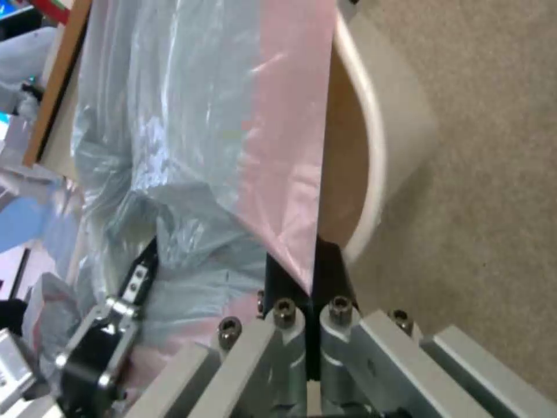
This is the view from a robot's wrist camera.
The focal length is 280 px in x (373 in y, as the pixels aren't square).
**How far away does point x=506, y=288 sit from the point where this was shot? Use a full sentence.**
Along the camera's viewing axis, point x=506, y=288 is 350 millimeters out.

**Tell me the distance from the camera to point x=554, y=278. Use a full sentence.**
The range from the camera to point x=554, y=278 is 323 millimeters.

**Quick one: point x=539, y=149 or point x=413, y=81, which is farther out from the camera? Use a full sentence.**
When point x=413, y=81 and point x=539, y=149 are compared by camera distance, the farther is point x=413, y=81.

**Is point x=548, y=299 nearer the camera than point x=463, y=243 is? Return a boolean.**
true

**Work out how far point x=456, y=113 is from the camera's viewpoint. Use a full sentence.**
From where the picture was taken, point x=456, y=113 is about 440 millimeters away.

